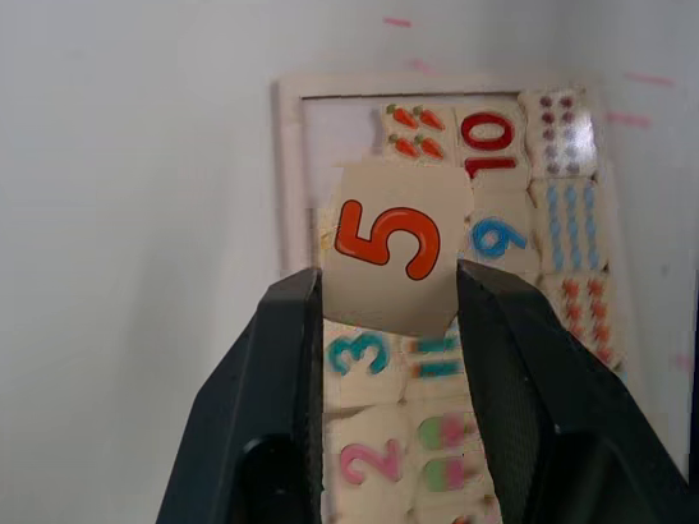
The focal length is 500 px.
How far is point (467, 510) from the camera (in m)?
0.17
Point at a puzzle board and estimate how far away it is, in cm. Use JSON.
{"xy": [405, 465], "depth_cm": 17.4}
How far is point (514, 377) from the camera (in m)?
0.07
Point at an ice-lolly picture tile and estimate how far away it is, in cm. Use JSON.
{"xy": [561, 146], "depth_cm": 19.4}
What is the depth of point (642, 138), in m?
0.20
